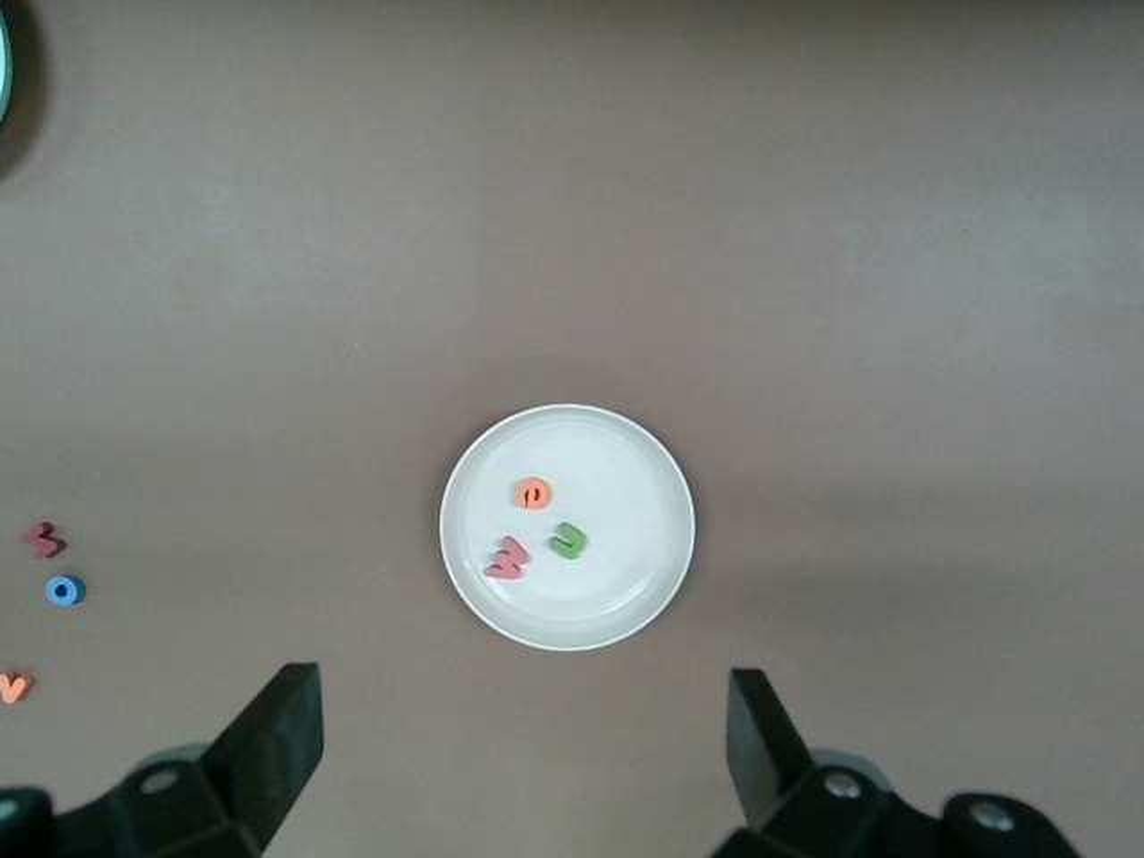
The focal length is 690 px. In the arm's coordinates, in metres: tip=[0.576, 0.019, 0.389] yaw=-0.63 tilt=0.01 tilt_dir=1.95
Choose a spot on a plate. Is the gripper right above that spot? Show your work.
Plate: pixel (617, 487)
Going straight down, the gripper lands at: (561, 453)
Gap right in the image ≈ 0.044 m
Gap up in the image ≈ -0.028 m
Image right, in the arm's axes = (cos(yaw), sin(yaw)) = (cos(-0.63), sin(-0.63)) = (0.808, -0.589)
Image up, in the arm's axes = (-sin(yaw), cos(yaw)) = (0.589, 0.808)
Move = gap right × image right + gap up × image up = 0.044 × (0.808, -0.589) + (-0.028) × (0.589, 0.808) = (0.019, -0.049) m
New position = tip + move = (0.576, 0.019) + (0.019, -0.049) = (0.595, -0.030) m
Distance to move = √(0.019² + (-0.049)²) = 0.053 m
Lined up (within 0.02 m)? 0.053 ≥ 0.02, so no
